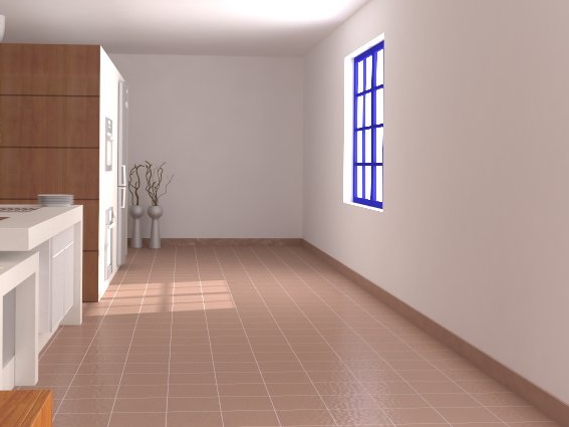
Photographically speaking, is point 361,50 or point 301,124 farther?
point 301,124

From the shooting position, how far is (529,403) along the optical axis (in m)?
4.17

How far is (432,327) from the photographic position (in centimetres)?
574

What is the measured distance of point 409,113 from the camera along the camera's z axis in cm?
630

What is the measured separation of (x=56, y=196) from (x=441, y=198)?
2.45 m

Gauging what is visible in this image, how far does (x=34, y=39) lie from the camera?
1013cm

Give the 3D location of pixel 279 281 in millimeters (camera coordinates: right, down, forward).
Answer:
(-48, 626, 8249)

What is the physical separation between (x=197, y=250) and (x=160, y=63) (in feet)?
8.26

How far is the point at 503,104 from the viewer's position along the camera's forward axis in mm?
4487

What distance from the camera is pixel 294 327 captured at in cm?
599

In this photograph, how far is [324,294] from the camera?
7.47m

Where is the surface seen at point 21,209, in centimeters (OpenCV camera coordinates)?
(-162, -2, 545)

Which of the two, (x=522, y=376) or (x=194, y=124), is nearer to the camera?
(x=522, y=376)

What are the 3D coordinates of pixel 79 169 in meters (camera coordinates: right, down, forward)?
(-1.59, -0.34, 6.86)

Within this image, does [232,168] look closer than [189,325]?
No

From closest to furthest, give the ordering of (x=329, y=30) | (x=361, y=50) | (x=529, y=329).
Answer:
(x=529, y=329) → (x=361, y=50) → (x=329, y=30)

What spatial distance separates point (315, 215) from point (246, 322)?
4632 mm

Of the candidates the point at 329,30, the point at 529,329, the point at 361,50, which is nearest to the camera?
the point at 529,329

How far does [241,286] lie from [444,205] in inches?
111

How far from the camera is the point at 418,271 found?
609 cm

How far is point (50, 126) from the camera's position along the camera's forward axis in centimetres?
681

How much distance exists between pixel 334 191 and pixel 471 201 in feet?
14.5

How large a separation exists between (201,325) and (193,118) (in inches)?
235
